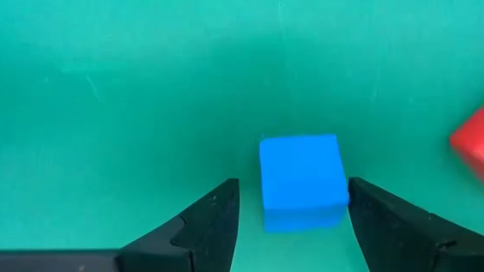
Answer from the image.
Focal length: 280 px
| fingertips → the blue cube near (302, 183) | 0.7 inches. |
